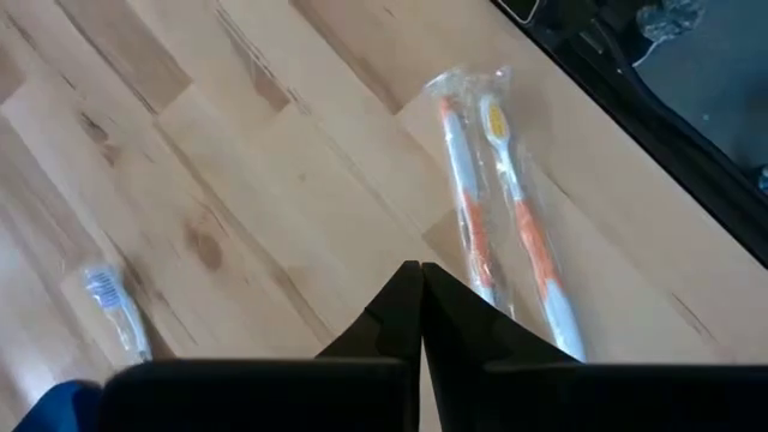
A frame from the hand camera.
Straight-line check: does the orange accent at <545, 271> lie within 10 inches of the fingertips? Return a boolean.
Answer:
True
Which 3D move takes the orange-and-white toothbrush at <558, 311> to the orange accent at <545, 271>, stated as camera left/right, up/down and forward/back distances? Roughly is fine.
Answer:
Left 0 inches / up 1 inch / forward 0 inches.
